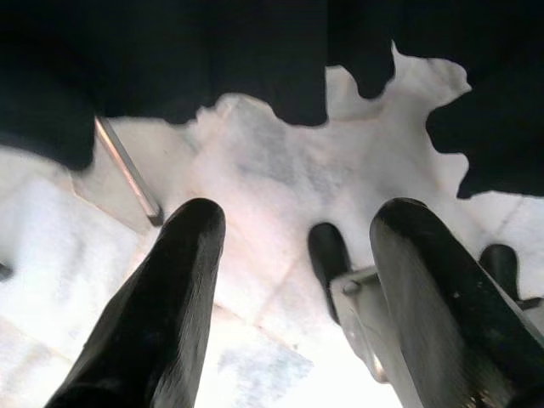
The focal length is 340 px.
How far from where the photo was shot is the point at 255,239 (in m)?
0.63

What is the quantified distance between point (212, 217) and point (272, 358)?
1.971ft

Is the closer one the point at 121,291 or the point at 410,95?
the point at 121,291

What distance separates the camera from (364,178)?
2.034ft

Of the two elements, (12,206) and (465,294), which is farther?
(12,206)

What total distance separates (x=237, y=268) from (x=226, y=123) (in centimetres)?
26.7

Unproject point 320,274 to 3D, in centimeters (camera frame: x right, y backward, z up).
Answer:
(8.8, -60.3, -12.1)

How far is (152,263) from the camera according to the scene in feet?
0.23

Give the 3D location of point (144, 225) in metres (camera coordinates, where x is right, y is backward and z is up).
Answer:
(-0.232, -0.631, -0.036)

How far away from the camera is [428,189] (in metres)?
0.61

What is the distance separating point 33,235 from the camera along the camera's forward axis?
64.7 centimetres

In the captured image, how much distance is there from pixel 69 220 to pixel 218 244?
65.9 cm

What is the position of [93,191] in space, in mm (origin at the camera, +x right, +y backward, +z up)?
(-332, -638, 28)

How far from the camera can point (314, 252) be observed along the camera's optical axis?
610mm

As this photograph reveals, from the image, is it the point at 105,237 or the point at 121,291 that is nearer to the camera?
the point at 121,291

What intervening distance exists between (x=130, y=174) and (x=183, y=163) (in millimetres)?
93

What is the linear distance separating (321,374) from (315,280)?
0.17 meters

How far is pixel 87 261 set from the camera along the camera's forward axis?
64.0 centimetres

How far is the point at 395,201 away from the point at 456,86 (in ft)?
2.10

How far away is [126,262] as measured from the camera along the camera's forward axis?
2.083 ft

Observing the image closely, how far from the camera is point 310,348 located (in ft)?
2.03
